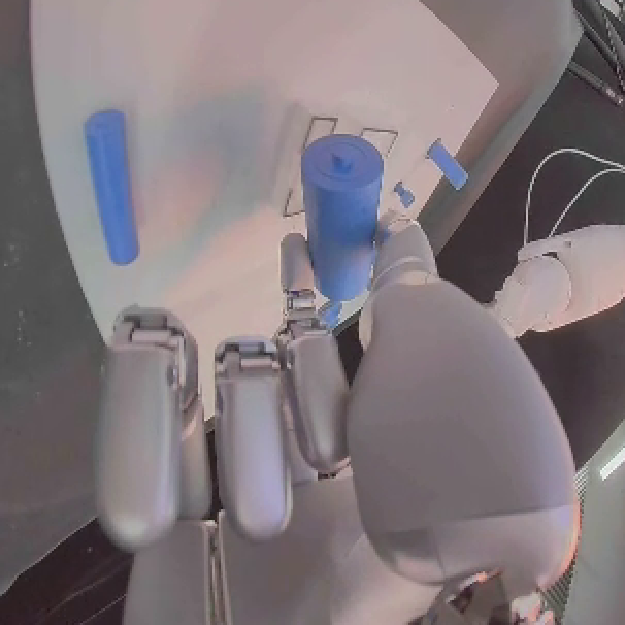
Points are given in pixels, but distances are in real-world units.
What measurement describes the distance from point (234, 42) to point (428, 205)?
0.361 metres

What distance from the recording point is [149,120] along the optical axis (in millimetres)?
88

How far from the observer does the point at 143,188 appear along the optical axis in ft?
0.344

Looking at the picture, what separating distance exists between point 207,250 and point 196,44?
0.305 ft

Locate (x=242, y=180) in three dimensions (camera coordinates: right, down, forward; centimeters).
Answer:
(-3.8, -5.5, 14.0)

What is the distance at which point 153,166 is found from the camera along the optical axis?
10.1cm

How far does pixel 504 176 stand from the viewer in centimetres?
56.5

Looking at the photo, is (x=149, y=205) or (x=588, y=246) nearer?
(x=149, y=205)

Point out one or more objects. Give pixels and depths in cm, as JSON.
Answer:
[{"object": "small blue peg", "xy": [405, 194], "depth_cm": 24.1}]

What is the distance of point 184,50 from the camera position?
7.8 cm

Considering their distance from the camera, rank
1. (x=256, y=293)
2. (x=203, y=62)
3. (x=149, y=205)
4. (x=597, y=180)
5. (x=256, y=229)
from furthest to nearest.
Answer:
(x=597, y=180)
(x=256, y=293)
(x=256, y=229)
(x=149, y=205)
(x=203, y=62)

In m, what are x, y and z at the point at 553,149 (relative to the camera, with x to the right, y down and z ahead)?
(0.571, -0.326, 0.460)

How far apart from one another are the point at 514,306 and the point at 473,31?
0.293 m

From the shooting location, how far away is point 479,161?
1.339 feet

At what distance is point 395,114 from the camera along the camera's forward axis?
175mm

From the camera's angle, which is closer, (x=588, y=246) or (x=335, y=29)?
(x=335, y=29)

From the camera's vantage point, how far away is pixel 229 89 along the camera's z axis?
0.329 ft

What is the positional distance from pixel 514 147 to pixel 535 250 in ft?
1.258
